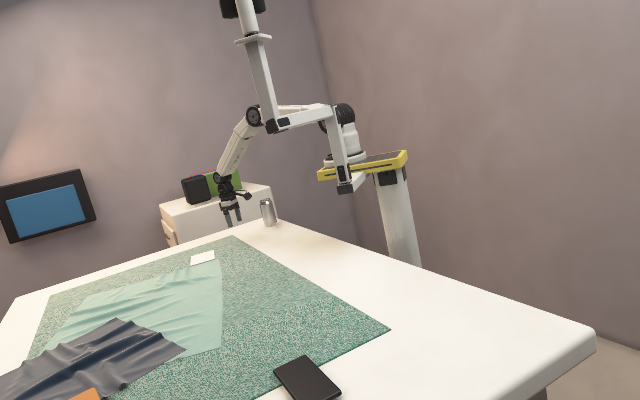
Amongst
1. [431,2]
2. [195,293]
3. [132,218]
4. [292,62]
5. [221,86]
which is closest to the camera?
[195,293]

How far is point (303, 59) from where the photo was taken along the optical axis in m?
3.176

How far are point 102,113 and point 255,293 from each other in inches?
78.26

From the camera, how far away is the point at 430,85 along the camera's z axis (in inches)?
91.84

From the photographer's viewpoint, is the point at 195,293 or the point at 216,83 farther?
the point at 216,83

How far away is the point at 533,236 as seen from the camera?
202.3cm

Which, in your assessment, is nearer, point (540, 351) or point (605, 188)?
point (540, 351)

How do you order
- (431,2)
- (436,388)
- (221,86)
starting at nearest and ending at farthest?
(436,388) < (431,2) < (221,86)

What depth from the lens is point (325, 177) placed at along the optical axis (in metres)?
1.324

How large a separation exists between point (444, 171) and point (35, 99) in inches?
92.71

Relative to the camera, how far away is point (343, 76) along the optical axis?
306.4 centimetres

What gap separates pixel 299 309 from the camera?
1037 millimetres

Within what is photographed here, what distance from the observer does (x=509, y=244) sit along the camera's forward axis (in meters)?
2.165

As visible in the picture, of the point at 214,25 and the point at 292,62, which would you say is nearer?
the point at 214,25

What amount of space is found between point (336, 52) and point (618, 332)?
2317 millimetres

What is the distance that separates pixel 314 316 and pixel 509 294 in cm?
164.0

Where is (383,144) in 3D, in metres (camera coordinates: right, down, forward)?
(0.421, -0.368, 2.873)

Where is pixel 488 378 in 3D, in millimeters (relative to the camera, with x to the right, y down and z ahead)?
(259, 275, 666)

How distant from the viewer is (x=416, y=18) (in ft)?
7.487

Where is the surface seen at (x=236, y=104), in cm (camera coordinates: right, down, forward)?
(-57.5, -65.8, 298.4)

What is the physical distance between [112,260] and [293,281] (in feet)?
6.381

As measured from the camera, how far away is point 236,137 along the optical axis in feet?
5.170

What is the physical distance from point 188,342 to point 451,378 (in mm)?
599
